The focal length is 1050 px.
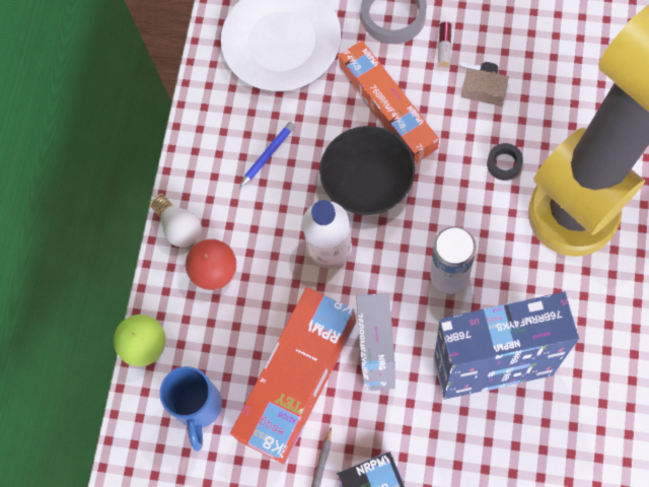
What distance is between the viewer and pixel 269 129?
1.520m

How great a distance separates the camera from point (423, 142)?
145.7 centimetres

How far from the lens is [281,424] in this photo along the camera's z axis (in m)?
1.310

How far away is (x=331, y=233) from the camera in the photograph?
1.340m

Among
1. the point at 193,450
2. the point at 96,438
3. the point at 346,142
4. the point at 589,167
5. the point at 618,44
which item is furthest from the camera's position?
the point at 96,438

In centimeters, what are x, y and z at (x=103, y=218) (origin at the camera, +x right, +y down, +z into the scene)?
(-42.5, -4.8, 202.5)

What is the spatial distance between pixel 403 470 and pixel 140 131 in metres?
1.098

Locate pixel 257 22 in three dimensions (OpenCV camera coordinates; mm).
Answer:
(-101, -330, 1572)

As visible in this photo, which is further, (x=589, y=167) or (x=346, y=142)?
(x=346, y=142)

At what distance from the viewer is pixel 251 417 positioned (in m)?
1.315

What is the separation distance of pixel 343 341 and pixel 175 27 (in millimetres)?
1320

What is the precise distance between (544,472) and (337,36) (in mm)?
682

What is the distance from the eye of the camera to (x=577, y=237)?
55.17 inches

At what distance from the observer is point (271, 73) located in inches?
60.62

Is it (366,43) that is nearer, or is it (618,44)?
(618,44)

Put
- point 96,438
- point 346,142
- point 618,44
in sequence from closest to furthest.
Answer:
1. point 618,44
2. point 346,142
3. point 96,438

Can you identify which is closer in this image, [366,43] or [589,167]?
[589,167]

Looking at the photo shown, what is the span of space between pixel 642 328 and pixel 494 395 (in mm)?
217

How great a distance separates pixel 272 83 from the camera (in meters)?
1.527

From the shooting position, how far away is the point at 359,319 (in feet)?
4.104

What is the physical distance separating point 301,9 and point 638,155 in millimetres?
585

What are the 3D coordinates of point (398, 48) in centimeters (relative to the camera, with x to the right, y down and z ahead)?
(10.8, -28.8, 154.7)

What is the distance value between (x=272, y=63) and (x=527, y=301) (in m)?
0.576
